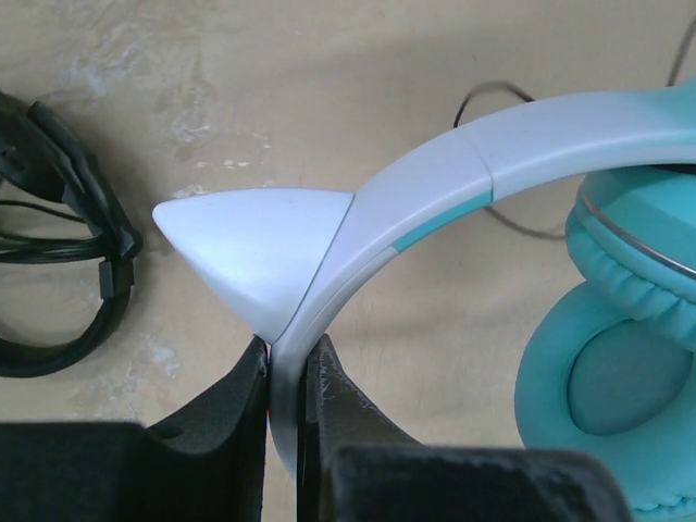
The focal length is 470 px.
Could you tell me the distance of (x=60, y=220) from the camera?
0.34 metres

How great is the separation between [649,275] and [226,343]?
0.939 ft

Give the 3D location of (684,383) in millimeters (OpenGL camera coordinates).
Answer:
(91, -33, -130)

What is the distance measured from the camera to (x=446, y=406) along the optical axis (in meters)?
0.33

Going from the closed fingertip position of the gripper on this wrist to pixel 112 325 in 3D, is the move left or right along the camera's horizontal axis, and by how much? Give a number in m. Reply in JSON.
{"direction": "left", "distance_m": 0.151}

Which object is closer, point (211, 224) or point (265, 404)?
point (265, 404)

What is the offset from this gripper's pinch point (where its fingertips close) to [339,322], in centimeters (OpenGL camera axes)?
(1.0, -1.7, -18.2)

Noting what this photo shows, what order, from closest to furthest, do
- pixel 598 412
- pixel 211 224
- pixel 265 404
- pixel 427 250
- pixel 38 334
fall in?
pixel 265 404, pixel 211 224, pixel 598 412, pixel 427 250, pixel 38 334

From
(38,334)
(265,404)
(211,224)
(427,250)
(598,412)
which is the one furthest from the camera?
(38,334)

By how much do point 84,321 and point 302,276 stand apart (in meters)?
0.31

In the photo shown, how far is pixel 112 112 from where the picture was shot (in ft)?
1.07

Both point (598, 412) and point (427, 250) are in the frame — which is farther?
point (427, 250)

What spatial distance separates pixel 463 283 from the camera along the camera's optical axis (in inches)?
12.62

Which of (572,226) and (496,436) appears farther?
(496,436)

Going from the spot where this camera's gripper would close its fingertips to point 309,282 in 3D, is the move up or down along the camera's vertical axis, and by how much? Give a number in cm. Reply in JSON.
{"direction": "up", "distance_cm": 2.1}

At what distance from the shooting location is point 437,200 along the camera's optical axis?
95 mm

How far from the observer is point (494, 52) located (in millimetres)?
304

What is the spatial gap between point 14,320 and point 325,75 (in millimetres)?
301

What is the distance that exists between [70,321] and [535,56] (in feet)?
1.24

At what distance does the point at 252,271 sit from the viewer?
11.1cm

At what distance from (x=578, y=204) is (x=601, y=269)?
1.7 cm

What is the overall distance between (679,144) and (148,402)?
0.36 m

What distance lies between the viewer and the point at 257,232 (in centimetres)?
11.2

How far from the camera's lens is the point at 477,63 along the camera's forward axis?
1.003ft

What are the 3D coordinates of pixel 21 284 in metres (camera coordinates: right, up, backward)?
(-0.253, -0.018, -0.345)

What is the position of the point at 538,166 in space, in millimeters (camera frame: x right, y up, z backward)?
(37, 18, -92)

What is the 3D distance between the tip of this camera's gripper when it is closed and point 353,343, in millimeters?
187
